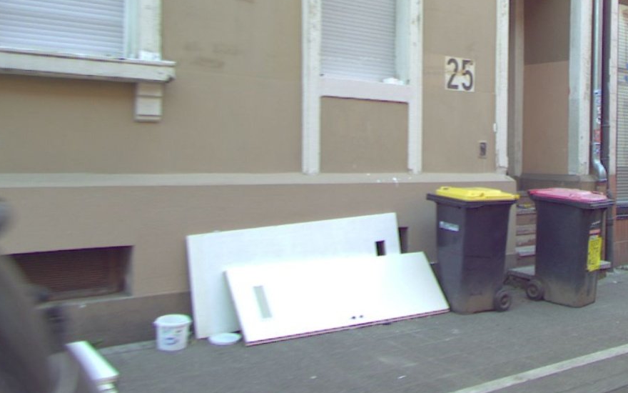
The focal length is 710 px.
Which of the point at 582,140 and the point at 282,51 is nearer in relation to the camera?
the point at 282,51

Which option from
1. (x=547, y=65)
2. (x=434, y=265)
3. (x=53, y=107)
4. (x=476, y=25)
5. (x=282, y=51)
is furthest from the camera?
(x=547, y=65)

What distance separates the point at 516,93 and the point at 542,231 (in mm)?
2707

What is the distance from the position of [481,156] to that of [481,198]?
4.39 ft

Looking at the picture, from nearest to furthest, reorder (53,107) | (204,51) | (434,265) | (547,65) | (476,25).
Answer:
(53,107)
(204,51)
(434,265)
(476,25)
(547,65)

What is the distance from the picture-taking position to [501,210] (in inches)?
244

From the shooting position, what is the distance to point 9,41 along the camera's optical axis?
5.07 metres

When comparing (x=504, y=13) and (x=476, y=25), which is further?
(x=504, y=13)

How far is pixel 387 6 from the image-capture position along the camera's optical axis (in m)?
6.71

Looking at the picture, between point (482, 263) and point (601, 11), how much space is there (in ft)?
12.7

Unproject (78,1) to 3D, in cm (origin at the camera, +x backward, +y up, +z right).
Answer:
(-527, 135, -166)

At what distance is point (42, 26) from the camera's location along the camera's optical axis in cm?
515

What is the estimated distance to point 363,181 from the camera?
249 inches

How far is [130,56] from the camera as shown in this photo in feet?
17.0

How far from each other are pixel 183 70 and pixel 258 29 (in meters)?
0.73

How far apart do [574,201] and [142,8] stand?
409 cm

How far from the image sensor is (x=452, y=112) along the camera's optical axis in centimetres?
698

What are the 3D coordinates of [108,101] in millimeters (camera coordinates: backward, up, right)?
(-5222, 657, -1433)

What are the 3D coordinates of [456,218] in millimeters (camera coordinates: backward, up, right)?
(-6290, -192, 1289)

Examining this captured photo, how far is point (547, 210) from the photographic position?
6.65 metres

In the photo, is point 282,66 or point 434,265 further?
point 434,265

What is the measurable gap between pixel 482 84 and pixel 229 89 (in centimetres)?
284

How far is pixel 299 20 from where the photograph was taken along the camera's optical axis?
598 cm
